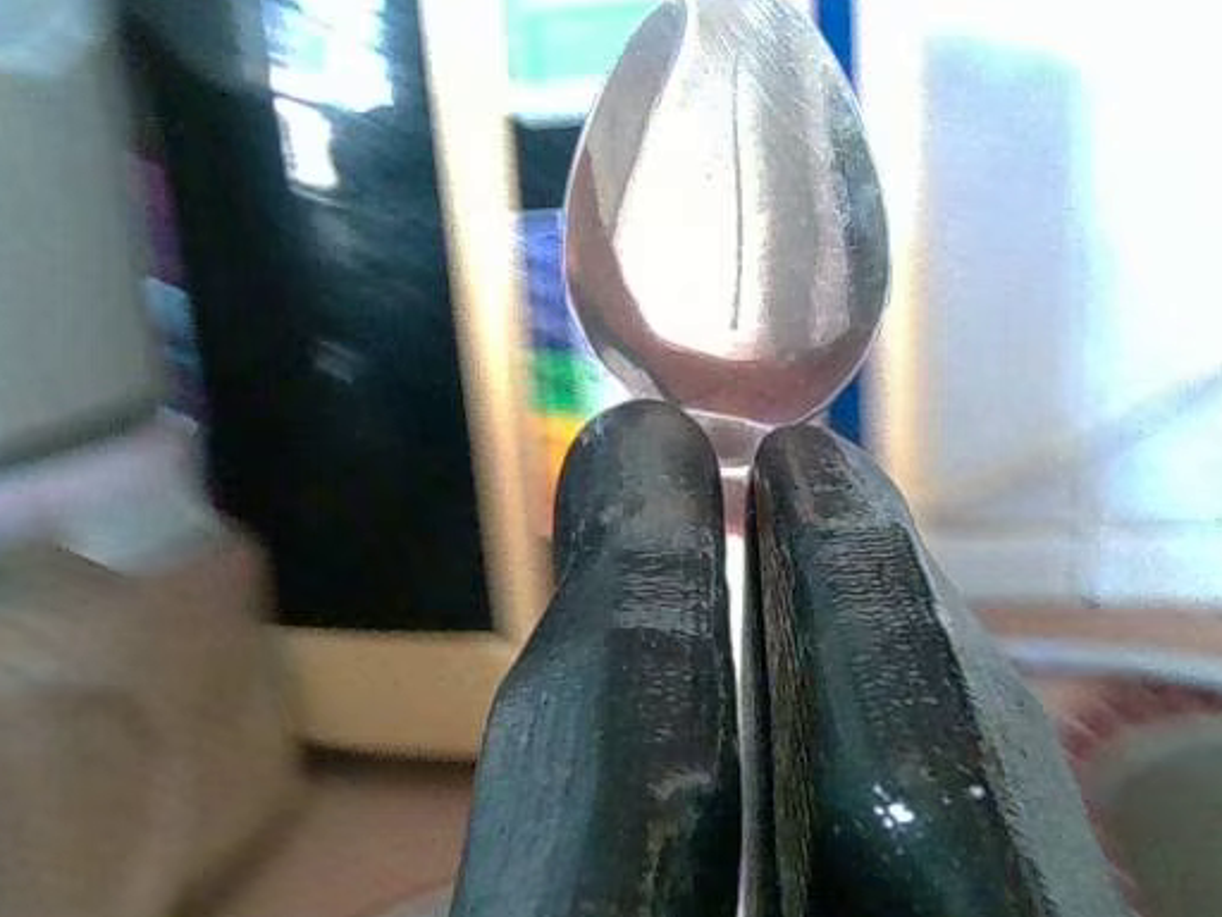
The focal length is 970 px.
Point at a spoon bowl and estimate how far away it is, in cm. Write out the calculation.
Position in the image: (724, 204)
Edge pixels: (612, 369), (844, 75)
Span in the image = sqrt((844 - 612)**2 + (369 - 75)**2) = 375 px
Real span ~ 4.5 cm
Depth = focal length * real span / span in the image = 970 * 4.5 / 375 = 11.6 cm
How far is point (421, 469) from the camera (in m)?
0.304
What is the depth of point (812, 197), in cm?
11.1
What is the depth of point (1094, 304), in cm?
43.3
